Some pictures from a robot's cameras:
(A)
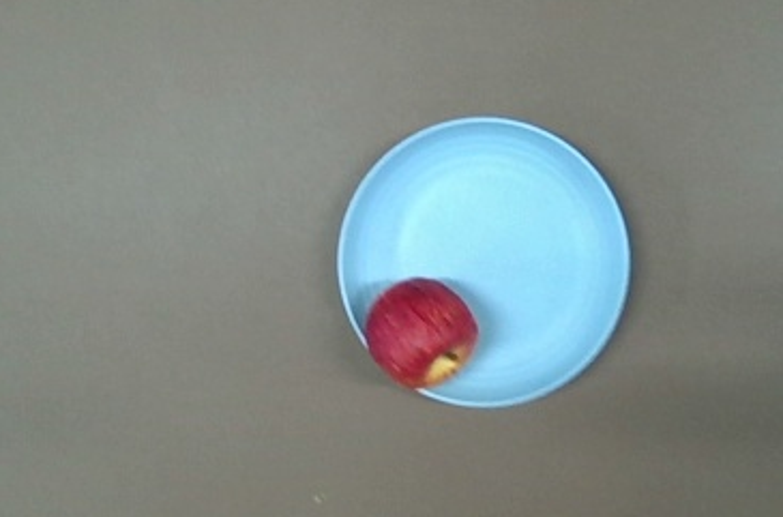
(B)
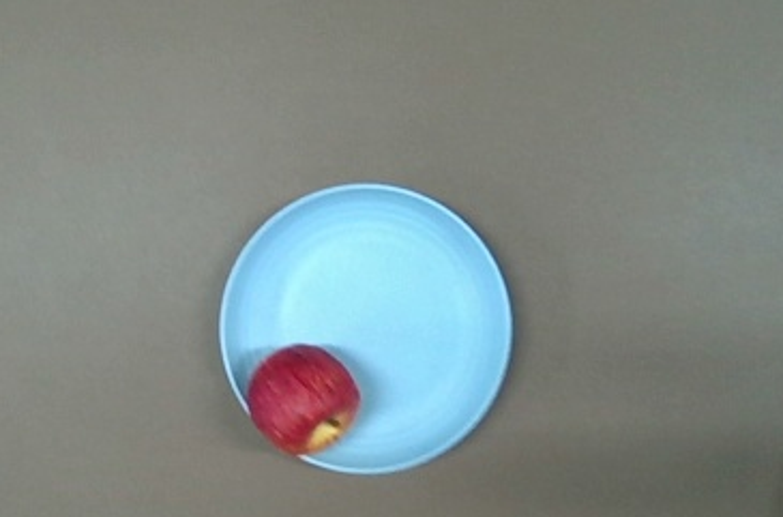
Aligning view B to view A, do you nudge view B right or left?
right
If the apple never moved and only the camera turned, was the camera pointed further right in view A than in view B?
no
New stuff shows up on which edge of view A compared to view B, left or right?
left
